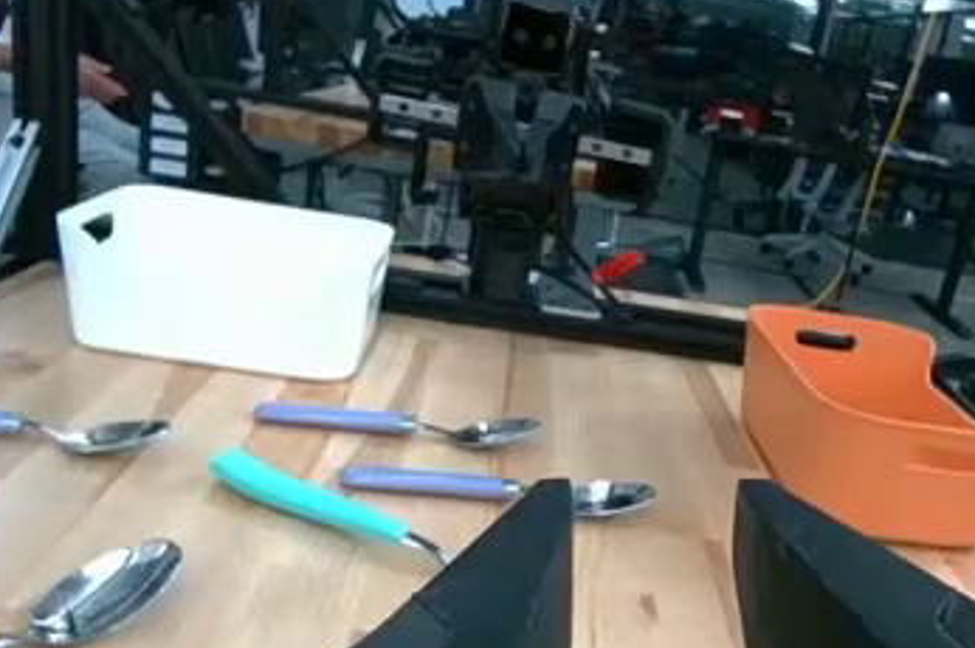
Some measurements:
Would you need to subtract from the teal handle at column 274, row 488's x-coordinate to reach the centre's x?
no
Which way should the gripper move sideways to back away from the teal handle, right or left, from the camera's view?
right
